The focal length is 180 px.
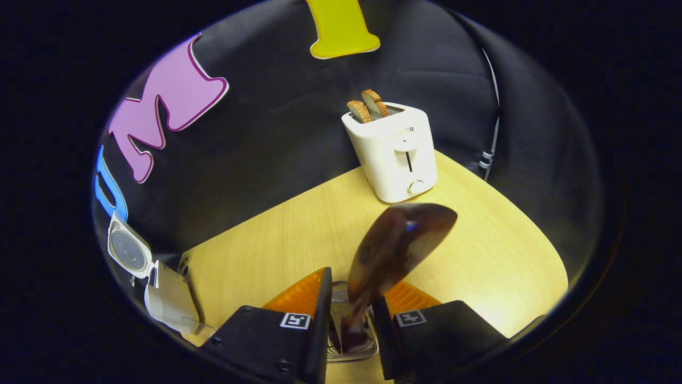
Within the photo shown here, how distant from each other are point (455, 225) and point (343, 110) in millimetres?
327

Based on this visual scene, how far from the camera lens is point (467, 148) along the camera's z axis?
15.12 inches

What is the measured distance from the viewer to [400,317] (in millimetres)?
61

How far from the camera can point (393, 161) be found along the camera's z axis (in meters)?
0.23

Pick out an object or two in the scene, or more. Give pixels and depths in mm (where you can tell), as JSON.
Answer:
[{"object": "toaster", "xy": [391, 152], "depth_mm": 220}, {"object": "chopstick holder", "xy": [341, 341]}, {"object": "wooden spoon", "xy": [394, 250]}]

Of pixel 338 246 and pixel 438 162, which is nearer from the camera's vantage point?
pixel 338 246

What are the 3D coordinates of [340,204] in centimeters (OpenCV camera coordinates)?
(-0.3, 1.8, 35.9)

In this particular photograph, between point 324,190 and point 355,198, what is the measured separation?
95 millimetres

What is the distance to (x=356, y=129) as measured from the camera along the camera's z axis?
0.747ft

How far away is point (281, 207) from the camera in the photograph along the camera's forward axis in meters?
0.44

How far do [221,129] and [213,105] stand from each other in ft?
0.21

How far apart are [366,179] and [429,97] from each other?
28.2cm

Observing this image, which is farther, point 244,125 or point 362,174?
point 362,174

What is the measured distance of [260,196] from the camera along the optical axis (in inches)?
16.14

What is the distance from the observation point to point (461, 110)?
30.5 cm

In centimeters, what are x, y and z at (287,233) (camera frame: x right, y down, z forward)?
(-11.6, 8.9, 35.4)

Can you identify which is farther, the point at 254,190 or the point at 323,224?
the point at 254,190

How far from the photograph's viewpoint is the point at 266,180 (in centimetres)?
38.2
